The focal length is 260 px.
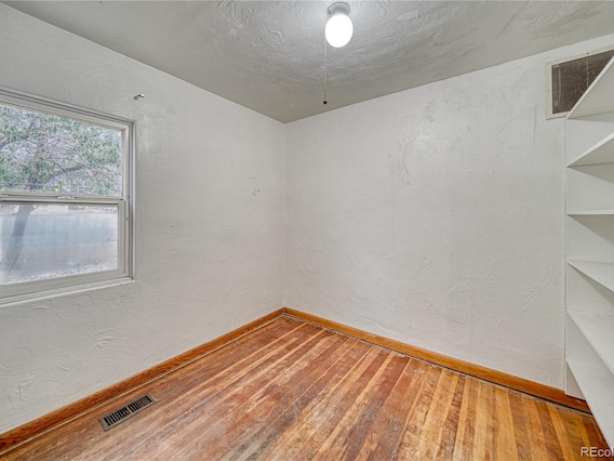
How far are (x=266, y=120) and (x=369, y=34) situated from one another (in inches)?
65.0

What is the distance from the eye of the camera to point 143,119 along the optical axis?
198cm

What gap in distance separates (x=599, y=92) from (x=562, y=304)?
1330mm

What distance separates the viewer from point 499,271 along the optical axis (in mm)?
2009

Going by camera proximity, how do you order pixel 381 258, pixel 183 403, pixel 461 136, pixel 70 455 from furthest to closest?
pixel 381 258
pixel 461 136
pixel 183 403
pixel 70 455

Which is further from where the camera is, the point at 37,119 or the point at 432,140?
the point at 432,140

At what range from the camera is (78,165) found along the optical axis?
173 centimetres

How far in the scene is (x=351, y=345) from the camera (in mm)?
2577

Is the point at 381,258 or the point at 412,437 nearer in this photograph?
the point at 412,437

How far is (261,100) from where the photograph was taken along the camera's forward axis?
260 cm

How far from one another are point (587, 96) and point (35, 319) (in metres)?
3.44

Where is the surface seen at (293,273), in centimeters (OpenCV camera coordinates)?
(-17, 54, 327)

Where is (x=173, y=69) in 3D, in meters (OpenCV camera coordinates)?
(-1.07, -1.28, 2.05)

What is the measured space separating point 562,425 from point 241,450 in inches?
76.7

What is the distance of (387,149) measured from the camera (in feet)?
8.20

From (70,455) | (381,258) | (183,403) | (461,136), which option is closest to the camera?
(70,455)

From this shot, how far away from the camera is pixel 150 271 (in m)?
2.05

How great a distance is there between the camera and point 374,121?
257 cm

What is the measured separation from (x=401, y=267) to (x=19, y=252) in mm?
2767

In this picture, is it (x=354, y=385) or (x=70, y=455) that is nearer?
(x=70, y=455)

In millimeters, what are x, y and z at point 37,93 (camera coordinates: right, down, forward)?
(-1602, -813, 1518)

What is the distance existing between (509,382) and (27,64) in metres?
3.81

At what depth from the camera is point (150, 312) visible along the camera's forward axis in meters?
2.04
